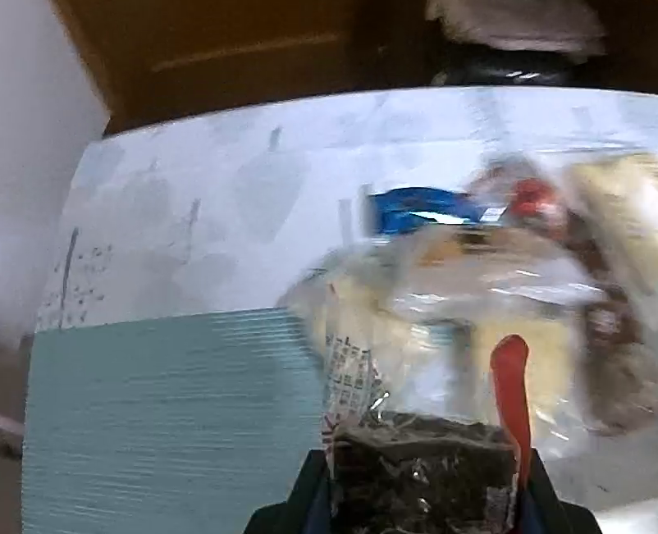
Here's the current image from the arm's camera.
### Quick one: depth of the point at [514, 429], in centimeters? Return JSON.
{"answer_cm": 10.3}

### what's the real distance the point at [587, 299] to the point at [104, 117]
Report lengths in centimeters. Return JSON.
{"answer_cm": 148.5}

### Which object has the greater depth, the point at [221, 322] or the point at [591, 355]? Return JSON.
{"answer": "point at [221, 322]"}

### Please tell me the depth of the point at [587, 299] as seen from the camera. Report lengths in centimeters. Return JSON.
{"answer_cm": 23.2}

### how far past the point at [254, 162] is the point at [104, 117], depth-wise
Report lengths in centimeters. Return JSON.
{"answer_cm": 97.3}

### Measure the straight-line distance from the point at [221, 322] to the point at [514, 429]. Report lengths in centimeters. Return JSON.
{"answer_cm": 26.0}

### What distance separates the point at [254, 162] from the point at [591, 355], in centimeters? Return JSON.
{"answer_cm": 29.0}

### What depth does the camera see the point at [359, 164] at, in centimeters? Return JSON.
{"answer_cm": 38.9}

